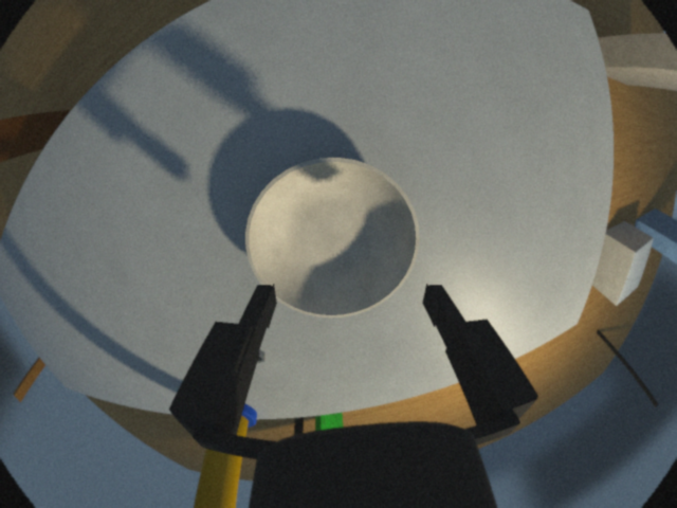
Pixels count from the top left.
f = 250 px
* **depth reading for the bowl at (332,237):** 22cm.
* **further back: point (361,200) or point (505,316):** Point (505,316).
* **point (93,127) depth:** 15cm.
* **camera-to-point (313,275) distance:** 24cm.
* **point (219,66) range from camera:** 15cm.
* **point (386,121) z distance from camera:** 18cm.
